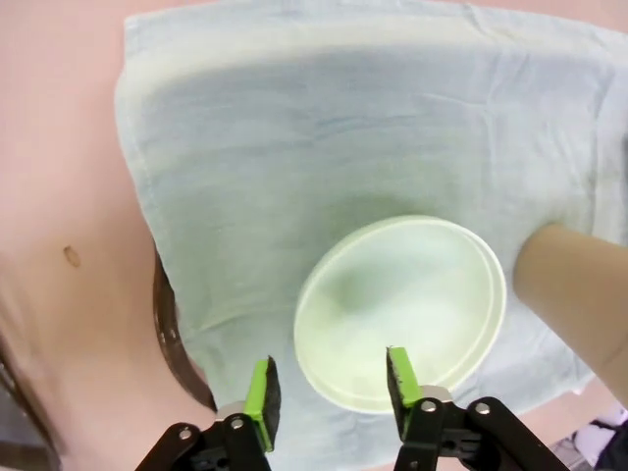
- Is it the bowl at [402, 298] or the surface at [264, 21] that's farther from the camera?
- The bowl at [402, 298]
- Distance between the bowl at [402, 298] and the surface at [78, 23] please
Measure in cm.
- 24 cm
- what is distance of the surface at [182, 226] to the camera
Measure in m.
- 0.18 m
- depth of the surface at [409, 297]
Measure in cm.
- 20 cm
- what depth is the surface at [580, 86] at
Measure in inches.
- 8 in
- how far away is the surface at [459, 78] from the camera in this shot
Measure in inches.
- 7 in
